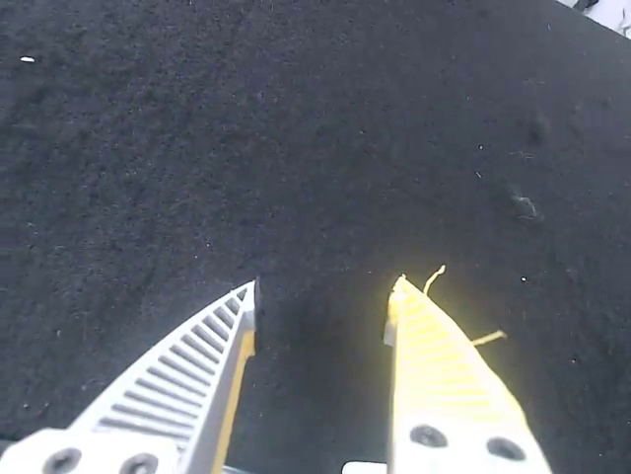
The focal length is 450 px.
need distance the spot at pixel (536, 211) to the spot at pixel (264, 278)
Answer in mm. Leave out the unit.
Answer: 164
The spot at pixel (245, 90) and the spot at pixel (242, 231): which one is nearer to the camera?
Answer: spot at pixel (242, 231)
what depth is the spot at pixel (334, 52) at
Answer in mm. Leave out the unit.
Answer: 270
How far off is the spot at pixel (536, 211) from whoever took this picture, in mm? Leave out the unit.
Answer: 256
